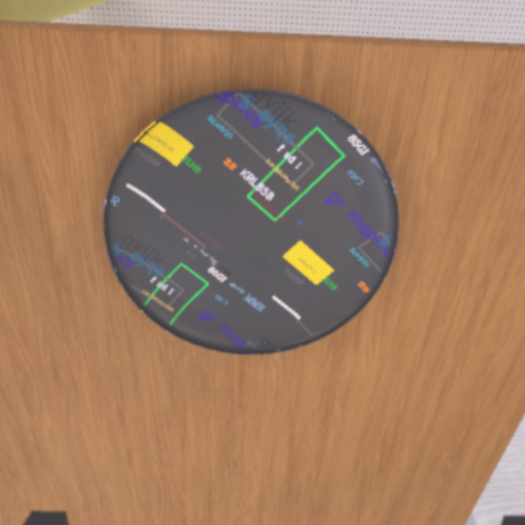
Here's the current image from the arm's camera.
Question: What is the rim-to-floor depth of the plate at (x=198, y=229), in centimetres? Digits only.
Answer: 1.7

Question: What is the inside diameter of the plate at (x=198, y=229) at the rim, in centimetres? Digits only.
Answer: 25.7

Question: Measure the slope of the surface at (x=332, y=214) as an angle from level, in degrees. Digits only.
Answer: 0

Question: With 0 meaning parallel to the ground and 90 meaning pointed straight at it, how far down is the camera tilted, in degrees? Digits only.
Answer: 59

